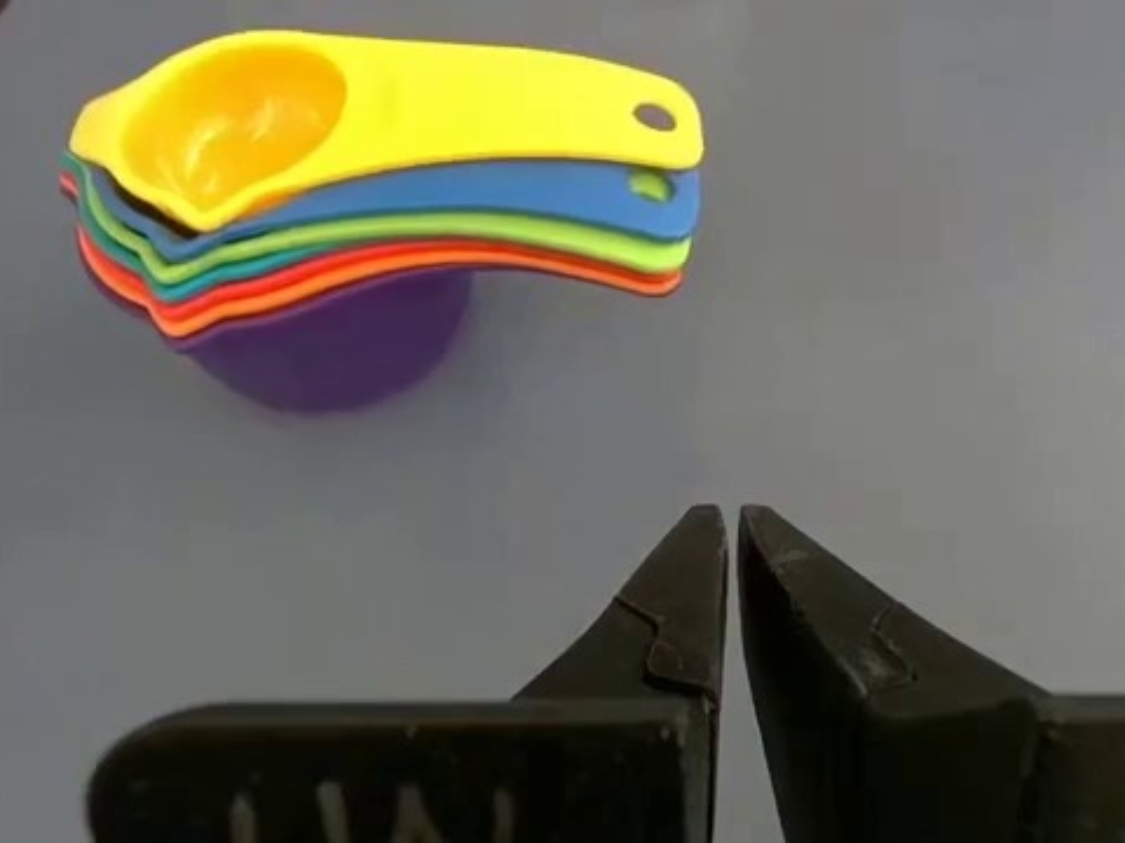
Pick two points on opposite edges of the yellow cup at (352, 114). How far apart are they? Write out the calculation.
Real size ≈ 12.8 cm
Opposite edges: (74, 151), (657, 75)
Size in the image = √((657 − 74)² + (151 − 75)²) = 588 px
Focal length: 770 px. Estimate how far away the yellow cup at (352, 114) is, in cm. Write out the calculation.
Depth = focal length × real size ÷ size in the image = 770 × 12.8 ÷ 588 = 16.8 cm
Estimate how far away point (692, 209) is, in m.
0.172
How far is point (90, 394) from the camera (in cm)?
21.4
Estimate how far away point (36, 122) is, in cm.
27.0
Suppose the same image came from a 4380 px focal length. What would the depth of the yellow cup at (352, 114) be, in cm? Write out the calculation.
Depth = focal length × real size ÷ size in the image = 4380 × 12.8 ÷ 588 = 95.3 cm
